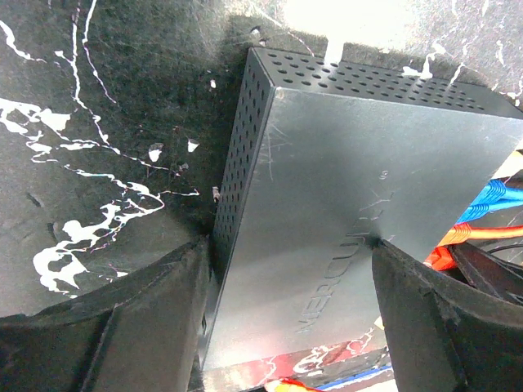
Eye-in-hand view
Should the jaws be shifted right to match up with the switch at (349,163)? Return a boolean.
True
